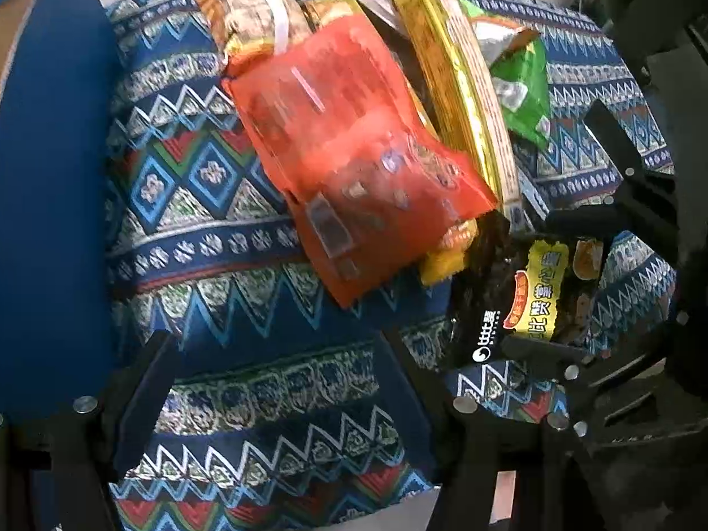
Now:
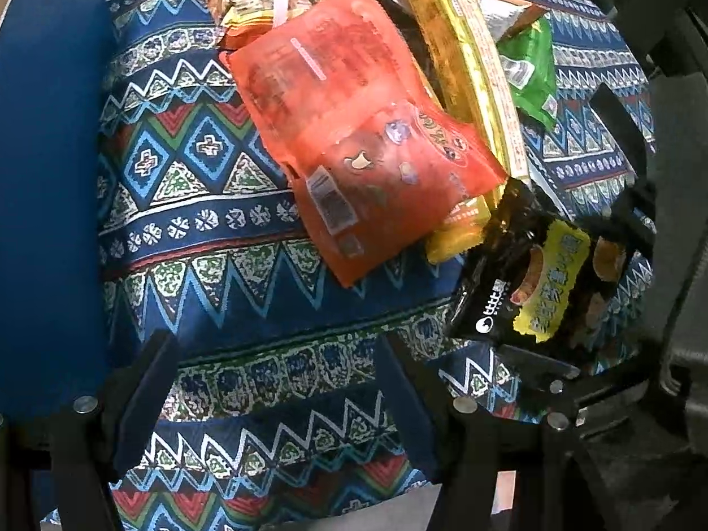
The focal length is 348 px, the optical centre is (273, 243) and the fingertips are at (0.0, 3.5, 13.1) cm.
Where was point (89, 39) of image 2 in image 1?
[95, 62]
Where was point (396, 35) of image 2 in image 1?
[393, 63]
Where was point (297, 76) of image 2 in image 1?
[297, 105]
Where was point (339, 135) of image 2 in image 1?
[337, 164]
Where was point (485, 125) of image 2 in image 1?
[477, 151]
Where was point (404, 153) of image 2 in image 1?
[399, 182]
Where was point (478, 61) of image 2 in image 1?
[471, 88]
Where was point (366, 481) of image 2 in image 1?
[362, 491]
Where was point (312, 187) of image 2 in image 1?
[312, 213]
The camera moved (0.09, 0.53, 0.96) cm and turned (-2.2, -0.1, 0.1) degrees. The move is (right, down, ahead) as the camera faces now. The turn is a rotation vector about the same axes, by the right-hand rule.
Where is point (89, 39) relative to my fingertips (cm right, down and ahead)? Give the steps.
Match in image 1: (95, 62)
Lens distortion: too large to triangulate
Estimated depth: about 17.4 cm
Right of the camera: about -12.0 cm
Down from the camera: about -13.3 cm
From the fingertips = (right, down, depth) - fingertips = (-12.0, -13.3, 17.4) - (0.0, 3.5, 13.1) = (-12.0, -16.8, 4.3) cm
Between the fingers? no
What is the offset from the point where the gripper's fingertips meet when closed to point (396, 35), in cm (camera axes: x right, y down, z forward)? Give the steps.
Match in image 1: (393, 63)
Lens distortion: too large to triangulate
Estimated depth: about 16.8 cm
Right of the camera: about 7.2 cm
Down from the camera: about -12.2 cm
From the fingertips = (right, down, depth) - fingertips = (7.2, -12.2, 16.8) - (0.0, 3.5, 13.1) = (7.2, -15.7, 3.7) cm
Between the fingers? no
